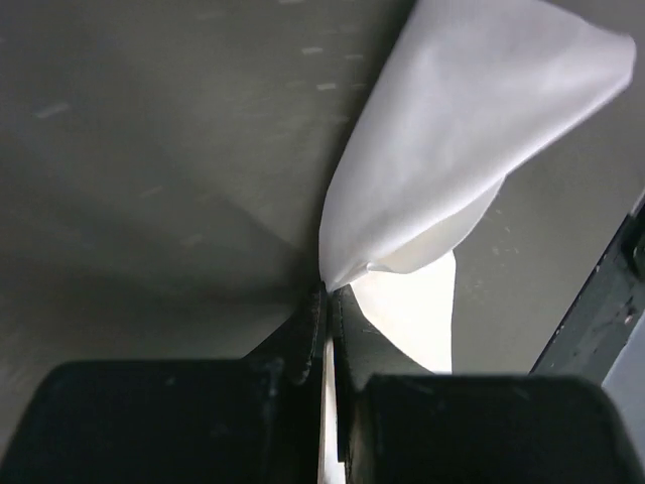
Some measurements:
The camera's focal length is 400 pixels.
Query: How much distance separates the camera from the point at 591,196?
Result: Approximately 24.8 cm.
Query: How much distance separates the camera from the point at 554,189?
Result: Approximately 22.3 cm.
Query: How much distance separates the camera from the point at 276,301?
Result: Approximately 14.3 cm.
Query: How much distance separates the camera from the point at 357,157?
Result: Approximately 13.7 cm.
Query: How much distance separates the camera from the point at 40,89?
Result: Approximately 9.1 cm.
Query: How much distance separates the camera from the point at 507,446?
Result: Approximately 3.0 cm.
